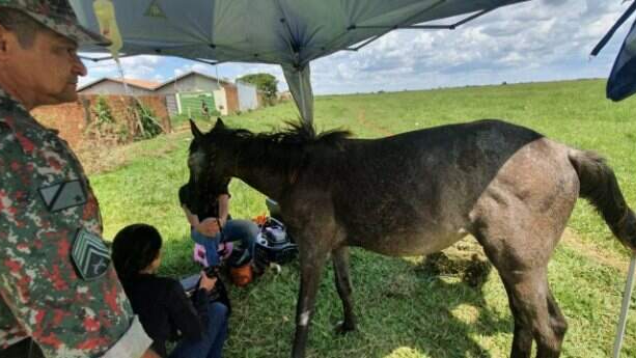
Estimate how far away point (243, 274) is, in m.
4.160
